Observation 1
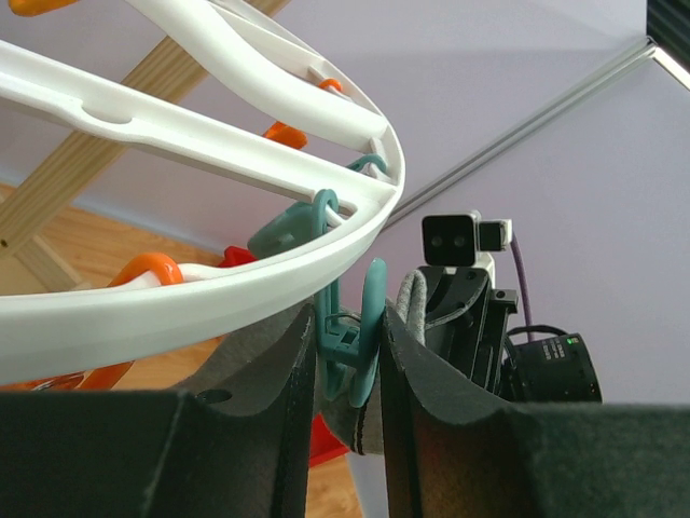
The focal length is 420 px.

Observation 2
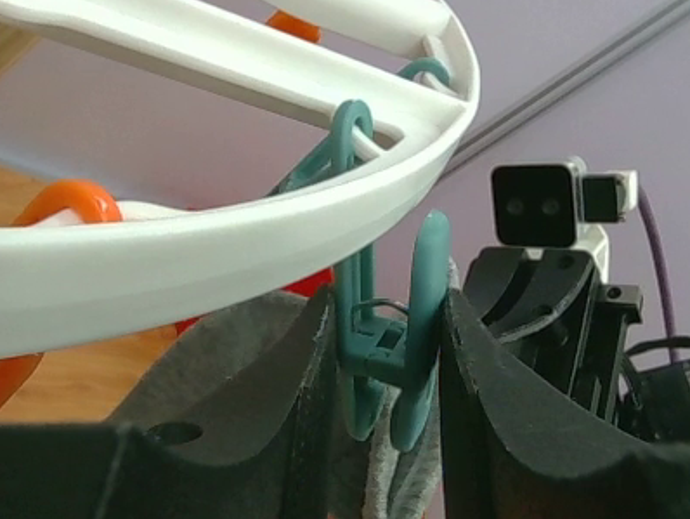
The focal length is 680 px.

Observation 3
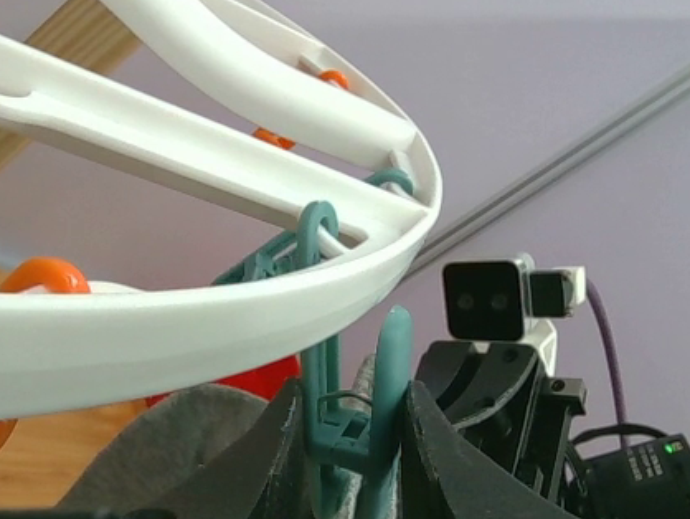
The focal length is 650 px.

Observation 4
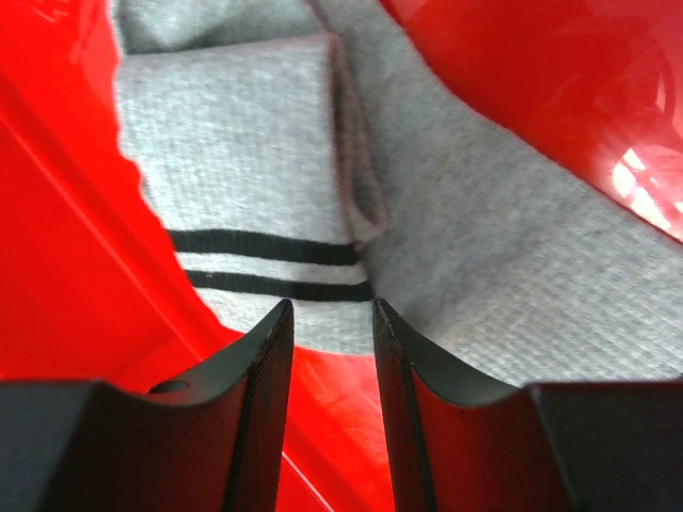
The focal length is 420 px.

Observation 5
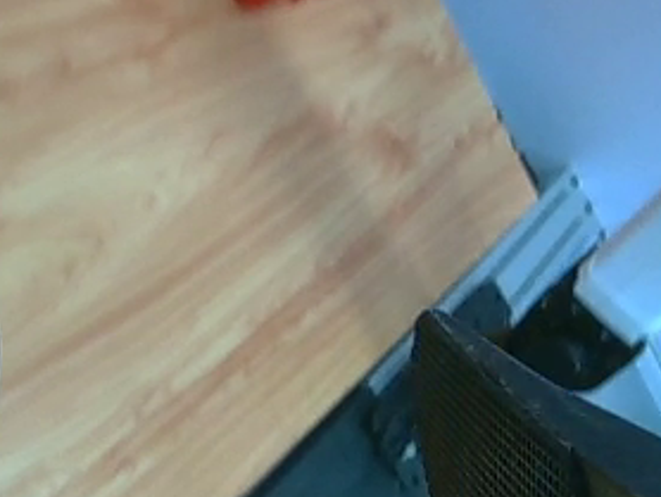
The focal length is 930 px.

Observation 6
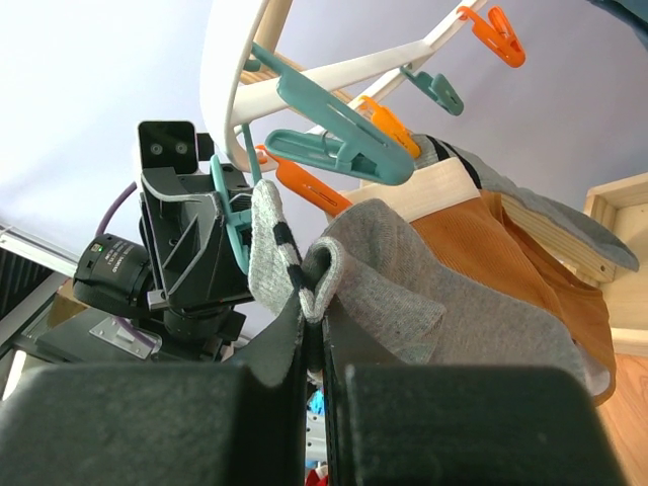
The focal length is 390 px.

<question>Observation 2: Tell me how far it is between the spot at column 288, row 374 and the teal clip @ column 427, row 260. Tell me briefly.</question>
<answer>Roughly 4.2 centimeters in a straight line.</answer>
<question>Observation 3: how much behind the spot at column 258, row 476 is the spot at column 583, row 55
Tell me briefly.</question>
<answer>75.5 centimeters, approximately.</answer>
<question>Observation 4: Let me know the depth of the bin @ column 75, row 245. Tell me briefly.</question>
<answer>It's 22.0 centimeters away.</answer>
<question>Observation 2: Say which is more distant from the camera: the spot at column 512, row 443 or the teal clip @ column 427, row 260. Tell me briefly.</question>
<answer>The more distant is the teal clip @ column 427, row 260.</answer>
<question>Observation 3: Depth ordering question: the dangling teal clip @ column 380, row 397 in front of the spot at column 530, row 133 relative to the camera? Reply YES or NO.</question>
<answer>YES</answer>
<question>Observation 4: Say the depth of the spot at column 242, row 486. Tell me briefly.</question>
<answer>It's roughly 7.1 centimeters from the lens.</answer>
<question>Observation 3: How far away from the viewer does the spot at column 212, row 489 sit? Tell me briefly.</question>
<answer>8.6 centimeters or so.</answer>
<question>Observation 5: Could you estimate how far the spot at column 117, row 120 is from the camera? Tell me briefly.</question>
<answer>Depth: 52.8 centimeters.</answer>
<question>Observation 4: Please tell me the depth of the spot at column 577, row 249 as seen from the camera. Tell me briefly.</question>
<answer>Depth: 11.3 centimeters.</answer>
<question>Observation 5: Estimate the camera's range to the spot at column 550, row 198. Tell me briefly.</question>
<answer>The spot at column 550, row 198 sits about 87.1 centimeters away.</answer>
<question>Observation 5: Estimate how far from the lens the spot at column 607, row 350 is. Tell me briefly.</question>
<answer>About 57.5 centimeters from the camera.</answer>
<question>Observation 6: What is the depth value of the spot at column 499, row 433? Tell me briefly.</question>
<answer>That's 3.0 centimeters.</answer>
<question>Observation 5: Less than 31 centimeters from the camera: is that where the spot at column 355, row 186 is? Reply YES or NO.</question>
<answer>NO</answer>
